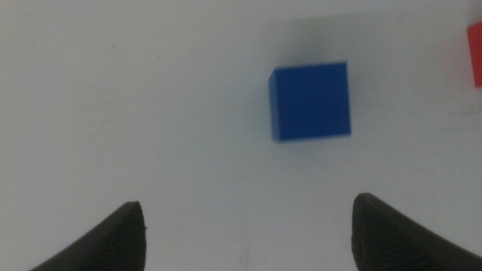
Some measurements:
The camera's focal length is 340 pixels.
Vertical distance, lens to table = 28.1 cm
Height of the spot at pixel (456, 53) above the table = 0.0 cm
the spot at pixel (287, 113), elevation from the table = 5.1 cm
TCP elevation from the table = 16.2 cm
